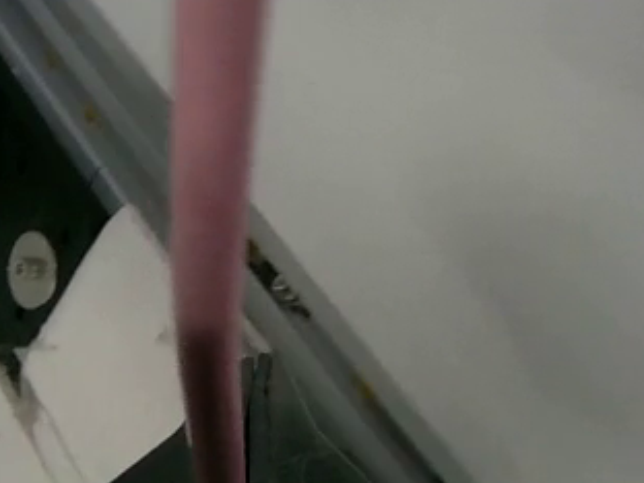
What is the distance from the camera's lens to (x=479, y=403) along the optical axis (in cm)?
20.0

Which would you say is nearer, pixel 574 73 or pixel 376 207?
pixel 574 73

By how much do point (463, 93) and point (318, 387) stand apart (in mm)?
89

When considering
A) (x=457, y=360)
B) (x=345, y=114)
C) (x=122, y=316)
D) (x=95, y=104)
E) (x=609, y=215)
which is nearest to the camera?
(x=609, y=215)

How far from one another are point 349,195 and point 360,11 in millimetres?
51

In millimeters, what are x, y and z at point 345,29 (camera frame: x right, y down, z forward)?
(6, -59, 231)

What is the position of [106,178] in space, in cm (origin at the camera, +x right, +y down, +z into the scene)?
(-7.8, -2.2, 29.2)

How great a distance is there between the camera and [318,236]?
0.233 m

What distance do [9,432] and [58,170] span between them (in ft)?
0.383

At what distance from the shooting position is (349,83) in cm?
22.9

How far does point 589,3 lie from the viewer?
0.189 meters

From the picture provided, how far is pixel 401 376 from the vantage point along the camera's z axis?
0.214 metres

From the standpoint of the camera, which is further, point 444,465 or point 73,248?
point 73,248

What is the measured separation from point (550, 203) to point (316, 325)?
0.245ft

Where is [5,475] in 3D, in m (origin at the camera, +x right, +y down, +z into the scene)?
(-0.133, 0.098, 0.332)

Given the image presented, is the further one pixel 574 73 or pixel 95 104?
pixel 95 104

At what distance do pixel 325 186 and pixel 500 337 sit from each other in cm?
6.7

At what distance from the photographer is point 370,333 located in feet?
0.723

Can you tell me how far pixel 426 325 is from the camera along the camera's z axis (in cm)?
21.0

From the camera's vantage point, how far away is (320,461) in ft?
0.308

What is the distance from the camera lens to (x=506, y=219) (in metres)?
0.199

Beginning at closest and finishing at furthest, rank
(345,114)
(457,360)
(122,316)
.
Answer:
(457,360)
(345,114)
(122,316)

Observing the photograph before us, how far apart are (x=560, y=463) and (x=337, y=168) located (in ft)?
0.320
